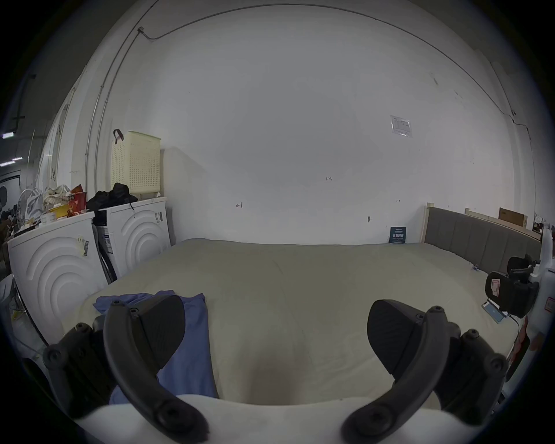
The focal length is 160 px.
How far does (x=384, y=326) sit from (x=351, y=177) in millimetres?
1190

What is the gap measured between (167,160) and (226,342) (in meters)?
1.419

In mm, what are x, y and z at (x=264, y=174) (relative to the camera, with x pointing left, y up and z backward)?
(98, 343, -1123)

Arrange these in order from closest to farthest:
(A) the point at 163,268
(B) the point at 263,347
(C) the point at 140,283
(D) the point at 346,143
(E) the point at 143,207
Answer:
(B) the point at 263,347, (C) the point at 140,283, (A) the point at 163,268, (E) the point at 143,207, (D) the point at 346,143

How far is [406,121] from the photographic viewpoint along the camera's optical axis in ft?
3.072

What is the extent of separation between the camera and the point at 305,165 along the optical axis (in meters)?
1.090

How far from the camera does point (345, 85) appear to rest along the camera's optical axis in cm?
92.3

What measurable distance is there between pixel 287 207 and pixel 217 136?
30.01 inches

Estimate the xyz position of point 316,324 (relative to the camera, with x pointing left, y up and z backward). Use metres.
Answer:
(-0.114, -0.300, -0.418)

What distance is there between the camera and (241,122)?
1050 millimetres

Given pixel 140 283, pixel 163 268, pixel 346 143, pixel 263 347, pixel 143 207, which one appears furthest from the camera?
pixel 346 143

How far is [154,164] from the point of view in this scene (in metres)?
1.007

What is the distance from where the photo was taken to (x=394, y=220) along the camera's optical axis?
44.10 inches

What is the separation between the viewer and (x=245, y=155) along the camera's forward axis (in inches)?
43.41

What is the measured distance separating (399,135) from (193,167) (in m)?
1.690

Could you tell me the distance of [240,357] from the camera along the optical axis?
0.304 m

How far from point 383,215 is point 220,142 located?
137.8 cm

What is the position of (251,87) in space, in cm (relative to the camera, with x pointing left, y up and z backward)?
(20.2, 104.5, -97.8)

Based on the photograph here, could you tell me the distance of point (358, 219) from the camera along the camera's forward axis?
1141 millimetres

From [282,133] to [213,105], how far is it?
0.628 m

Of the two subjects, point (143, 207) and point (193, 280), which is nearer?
point (193, 280)

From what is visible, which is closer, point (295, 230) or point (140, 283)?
point (140, 283)

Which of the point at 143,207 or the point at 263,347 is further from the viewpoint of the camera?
the point at 143,207
